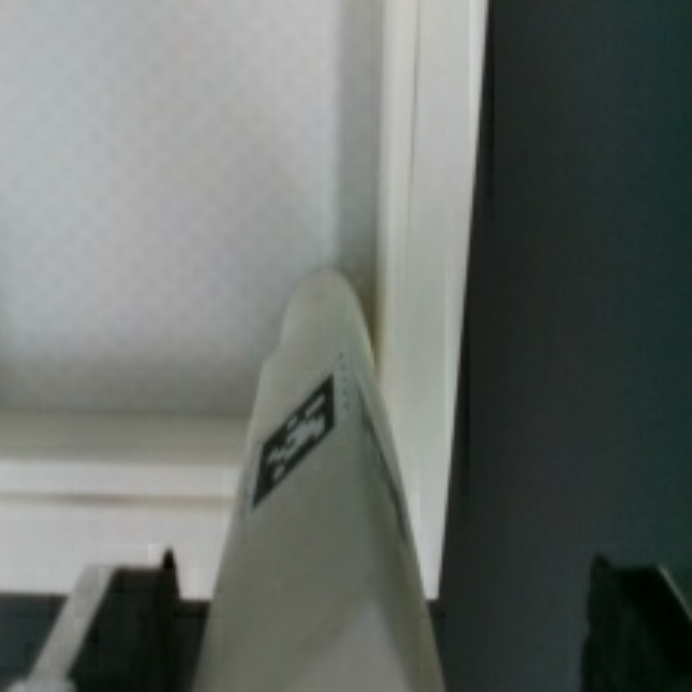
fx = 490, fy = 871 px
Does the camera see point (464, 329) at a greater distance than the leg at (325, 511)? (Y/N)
Y
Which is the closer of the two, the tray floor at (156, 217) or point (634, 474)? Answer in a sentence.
Comparing the tray floor at (156, 217) and point (634, 474), the smaller distance from the camera belongs to the tray floor at (156, 217).
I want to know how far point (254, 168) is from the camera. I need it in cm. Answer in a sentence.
In this image, the depth of point (254, 168) is roughly 17.7 cm.
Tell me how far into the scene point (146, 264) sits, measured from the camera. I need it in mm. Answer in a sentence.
In this image, the depth of point (146, 264) is roughly 180 mm.
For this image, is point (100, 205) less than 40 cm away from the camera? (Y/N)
Y
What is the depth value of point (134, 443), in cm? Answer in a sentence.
The range from the camera to point (134, 443) is 17.8 cm.
